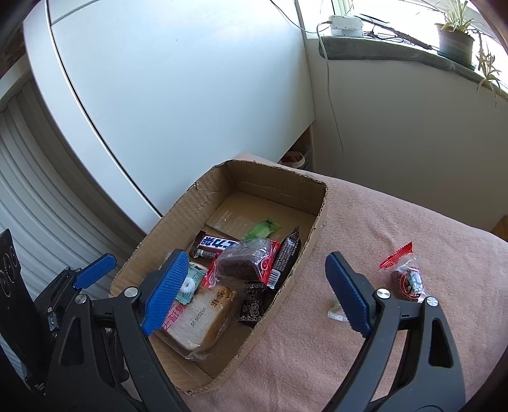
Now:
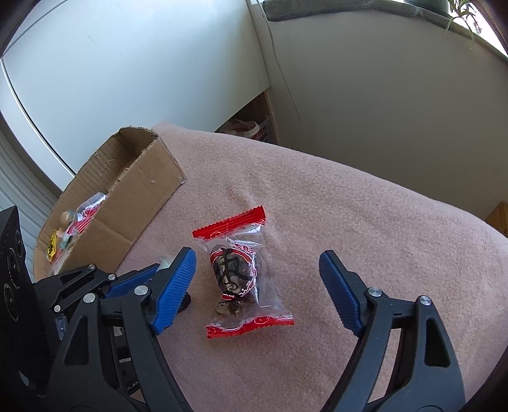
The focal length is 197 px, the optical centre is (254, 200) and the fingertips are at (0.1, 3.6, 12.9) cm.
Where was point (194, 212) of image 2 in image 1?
[352, 250]
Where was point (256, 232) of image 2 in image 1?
[412, 261]
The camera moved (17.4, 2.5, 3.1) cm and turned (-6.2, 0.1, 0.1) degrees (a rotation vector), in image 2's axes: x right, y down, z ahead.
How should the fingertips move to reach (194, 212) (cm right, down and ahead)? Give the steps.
Match in image 1: (352, 250)
Lens distortion: too large to triangulate
Estimated depth: about 18.3 cm
Right of the camera: about -5.8 cm
Down from the camera: about 1.2 cm
Offset = (right, down, depth) - fingertips = (-5.8, 1.2, 18.3) - (0.1, 3.6, 12.9) = (-5.9, -2.4, 5.4) cm
Would closing now pinch that exact spot? no
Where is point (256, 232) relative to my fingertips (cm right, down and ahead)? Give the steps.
Match in image 1: (412, 261)
Lens distortion: too large to triangulate
Estimated depth: about 13.6 cm
Right of the camera = (x - centre x) * depth / focal length = (256 - 254) * 13.6 / 197 = 0.1 cm
Down from the camera = (y - centre y) * depth / focal length = (232 - 200) * 13.6 / 197 = 2.2 cm
Offset = (right, down, depth) - fingertips = (0.1, 2.2, 13.6) - (0.1, 3.6, 12.9) = (0.0, -1.4, 0.7) cm
Would closing now pinch that exact spot? maybe
